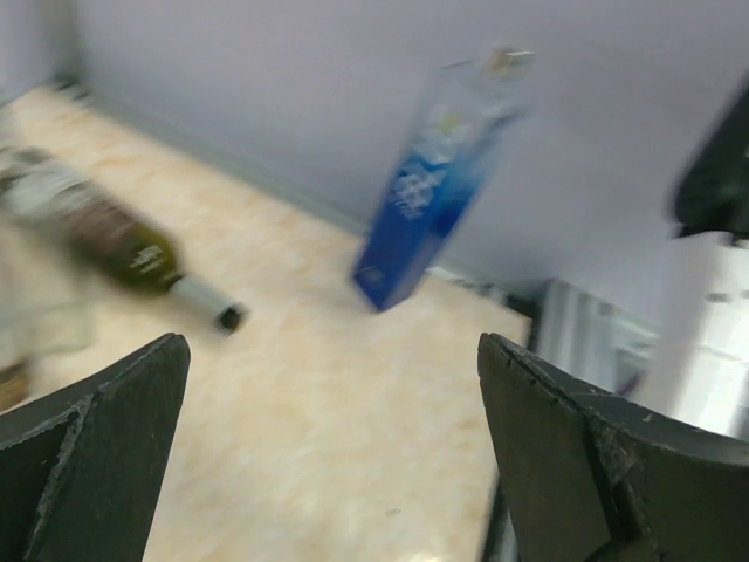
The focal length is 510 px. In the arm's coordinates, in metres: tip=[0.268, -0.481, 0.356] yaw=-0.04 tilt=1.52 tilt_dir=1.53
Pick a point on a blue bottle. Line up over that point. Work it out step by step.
Blue bottle: at (476, 105)
Spot straight below the gripper: (260, 549)
Gap right in the image ≈ 0.115 m
Gap up in the image ≈ 0.247 m
Image right, in the arm's axes = (cos(yaw), sin(yaw)) = (cos(-0.04), sin(-0.04)) = (0.999, -0.040)
Image up, in the arm's axes = (-sin(yaw), cos(yaw)) = (0.040, 0.999)
Move = gap right × image right + gap up × image up = 0.115 × (0.999, -0.040) + 0.247 × (0.040, 0.999) = (0.125, 0.242) m
Goal = tip + move = (0.268, -0.481) + (0.125, 0.242) = (0.393, -0.239) m
Length of the move = √(0.125² + 0.242²) = 0.272 m
Lined up before moving (within 0.02 m)? 0.272 ≥ 0.02, so no
